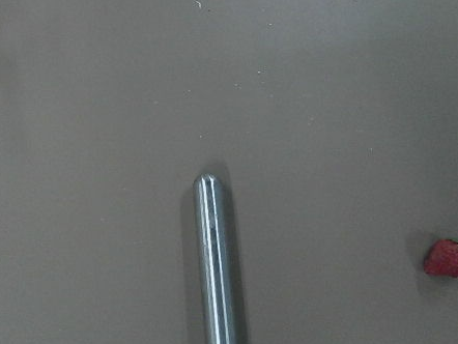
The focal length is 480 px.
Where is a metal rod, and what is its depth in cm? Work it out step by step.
Pixel: (210, 216)
Opposite edges: (201, 270), (229, 268)
Apparent size = √((229 − 201)² + (270 − 268)²) = 28 px
True size ≈ 2.2 cm
Depth = focal length × true size ÷ apparent size = 480 × 2.2 ÷ 28 = 37.7 cm
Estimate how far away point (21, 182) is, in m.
0.392
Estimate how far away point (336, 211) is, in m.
0.409
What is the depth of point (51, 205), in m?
0.389
